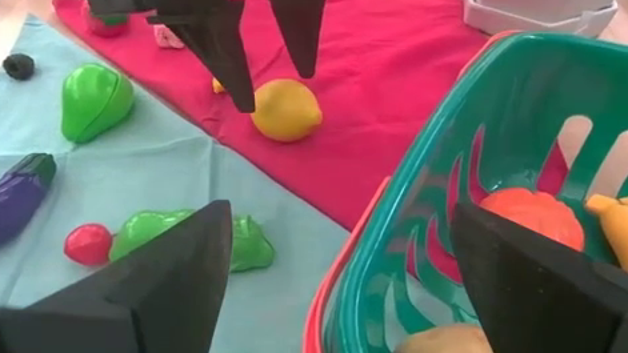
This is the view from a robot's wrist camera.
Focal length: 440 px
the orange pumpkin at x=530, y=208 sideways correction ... 11 centimeters right
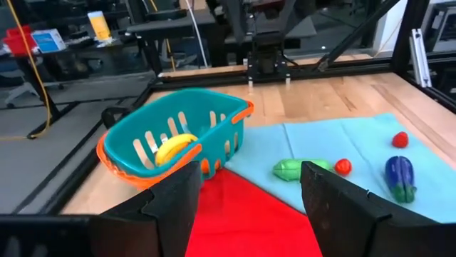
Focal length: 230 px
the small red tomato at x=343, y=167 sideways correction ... 16 centimeters right
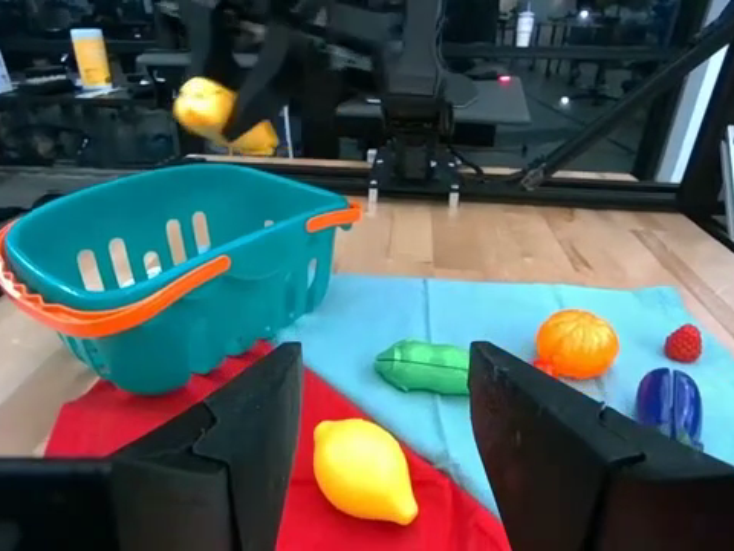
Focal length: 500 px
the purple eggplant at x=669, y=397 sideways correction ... 18 centimeters right
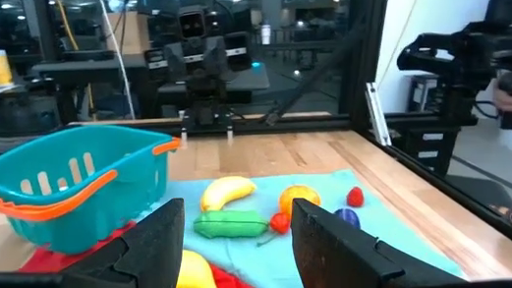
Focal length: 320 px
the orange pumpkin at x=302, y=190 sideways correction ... 11 centimeters right
